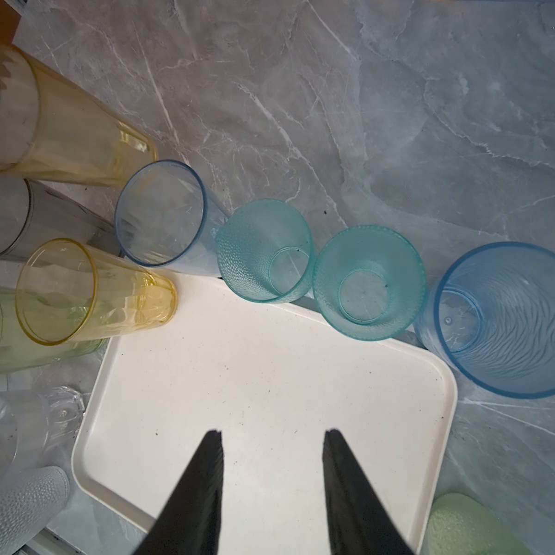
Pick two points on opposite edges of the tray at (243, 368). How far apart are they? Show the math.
Actual size: about 38.6 cm
Edges: (98, 377), (434, 488)
Apparent size = sqrt((434 - 98)^2 + (488 - 377)^2) = 354 px
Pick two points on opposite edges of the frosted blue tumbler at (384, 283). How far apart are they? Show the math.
Actual size: about 7.8 cm
Edges: (313, 283), (425, 283)
Apparent size = 425 - 313 = 112 px
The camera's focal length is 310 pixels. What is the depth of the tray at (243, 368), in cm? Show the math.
Distance from the camera = focal length * actual size / apparent size = 310 * 38.6 / 354 = 33.8 cm
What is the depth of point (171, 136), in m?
0.43
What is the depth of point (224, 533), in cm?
33.0
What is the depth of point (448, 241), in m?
0.32
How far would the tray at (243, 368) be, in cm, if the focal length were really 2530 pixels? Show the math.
Distance from the camera = focal length * actual size / apparent size = 2530 * 38.6 / 354 = 275.9 cm
